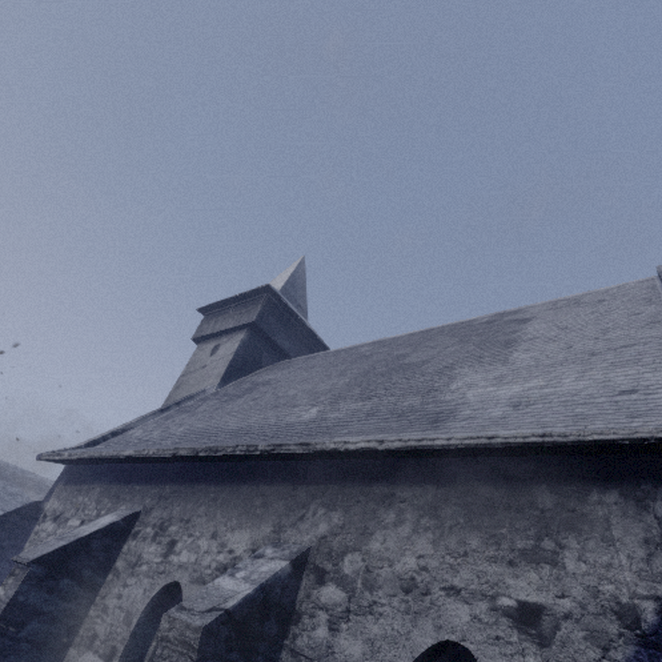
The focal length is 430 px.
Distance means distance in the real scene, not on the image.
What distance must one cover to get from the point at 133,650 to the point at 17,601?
1.88m

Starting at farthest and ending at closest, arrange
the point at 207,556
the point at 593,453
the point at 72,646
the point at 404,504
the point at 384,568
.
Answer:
the point at 72,646
the point at 207,556
the point at 404,504
the point at 384,568
the point at 593,453

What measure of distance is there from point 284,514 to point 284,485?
1.48 feet

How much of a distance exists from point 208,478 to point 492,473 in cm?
491

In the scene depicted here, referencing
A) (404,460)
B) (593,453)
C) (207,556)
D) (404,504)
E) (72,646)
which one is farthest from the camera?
(72,646)

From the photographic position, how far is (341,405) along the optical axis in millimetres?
7586

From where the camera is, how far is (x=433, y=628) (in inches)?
147

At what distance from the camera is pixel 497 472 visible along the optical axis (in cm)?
431

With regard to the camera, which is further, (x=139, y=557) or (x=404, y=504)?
(x=139, y=557)

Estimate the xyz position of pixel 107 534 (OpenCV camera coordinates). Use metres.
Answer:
(-3.80, 3.53, 7.40)

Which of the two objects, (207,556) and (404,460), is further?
(207,556)

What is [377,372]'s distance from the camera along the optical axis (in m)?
9.28

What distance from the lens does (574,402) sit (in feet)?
14.9

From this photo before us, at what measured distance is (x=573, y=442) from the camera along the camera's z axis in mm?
3653

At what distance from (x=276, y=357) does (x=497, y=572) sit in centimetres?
1388

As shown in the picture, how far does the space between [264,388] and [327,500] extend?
677 cm

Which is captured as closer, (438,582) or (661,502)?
(661,502)

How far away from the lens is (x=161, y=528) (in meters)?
7.21

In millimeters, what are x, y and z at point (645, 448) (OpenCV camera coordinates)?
(2705, 1023, 3446)

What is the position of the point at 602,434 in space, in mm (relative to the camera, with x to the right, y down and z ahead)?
(2375, 922, 3528)

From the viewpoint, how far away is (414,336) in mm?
12079

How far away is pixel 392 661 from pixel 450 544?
1167 mm

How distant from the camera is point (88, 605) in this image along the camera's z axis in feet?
22.9
